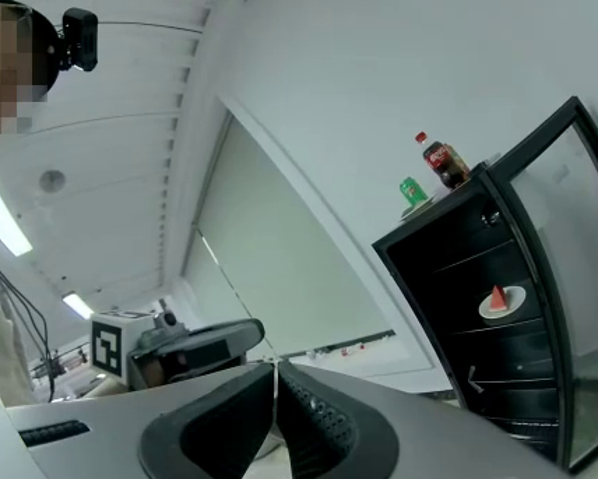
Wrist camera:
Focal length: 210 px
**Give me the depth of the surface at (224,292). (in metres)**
about 2.579 metres

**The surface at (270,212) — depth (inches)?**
about 63.9 inches

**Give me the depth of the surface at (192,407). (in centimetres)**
about 5.6 centimetres

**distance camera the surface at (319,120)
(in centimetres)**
about 100.3 centimetres

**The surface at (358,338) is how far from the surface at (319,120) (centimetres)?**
about 138.1 centimetres

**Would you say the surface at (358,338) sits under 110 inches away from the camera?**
yes

